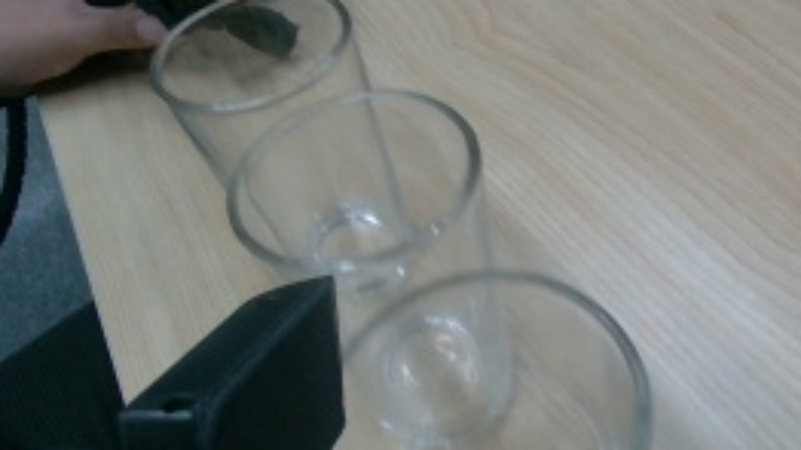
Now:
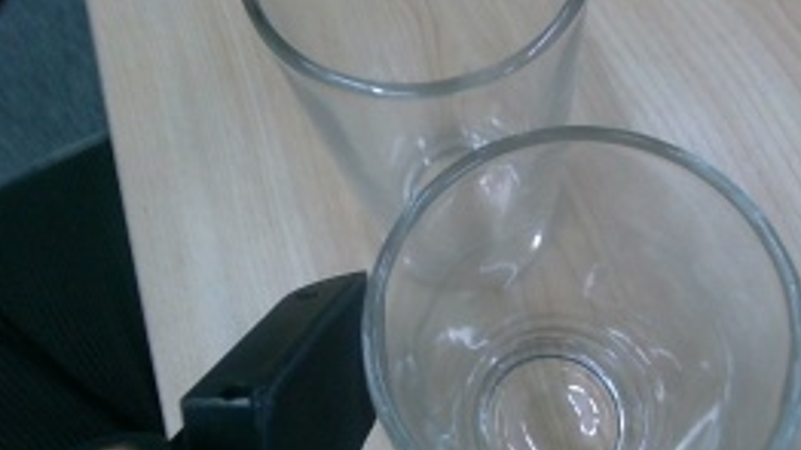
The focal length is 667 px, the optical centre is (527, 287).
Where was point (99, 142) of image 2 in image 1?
[84, 306]
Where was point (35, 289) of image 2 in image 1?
[35, 415]
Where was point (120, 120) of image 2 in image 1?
[95, 264]
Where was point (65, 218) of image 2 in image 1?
[57, 362]
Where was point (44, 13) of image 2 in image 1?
[29, 301]
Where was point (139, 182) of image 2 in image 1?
[112, 299]
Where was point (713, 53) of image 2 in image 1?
[521, 122]
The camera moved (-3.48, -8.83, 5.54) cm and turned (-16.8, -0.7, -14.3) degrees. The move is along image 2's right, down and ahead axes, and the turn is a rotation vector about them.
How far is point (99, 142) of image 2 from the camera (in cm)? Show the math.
Match in image 1: (84, 306)
Lens distortion: small
With the camera's turn undone = (84, 306) rotated by (16.8, 0.7, 14.3) degrees = (104, -9)
Disparity in y = -9 - 142 = -151 px
Pixels from centre = -9 - 287 = -296 px
Depth = (focal length * move down - pixels from centre * move ahead) / disparity = (667 * (-8.83) - (-296) * 5.54) / (-151) = (-5889.61 - (-1639.84)) / (-151) = -4249.77 / (-151) = 28.1 cm
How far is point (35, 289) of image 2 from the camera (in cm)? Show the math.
Match in image 1: (35, 415)
Lens distortion: small
With the camera's turn undone = (35, 415) rotated by (16.8, 0.7, 14.3) degrees = (49, 94)
Disparity in y = 94 - 289 = -195 px
Pixels from centre = 94 - 287 = -193 px
Depth = (focal length * move down - pixels from centre * move ahead) / disparity = (667 * (-8.83) - (-193) * 5.54) / (-195) = (-5889.61 - (-1069.22)) / (-195) = -4820.39 / (-195) = 24.7 cm
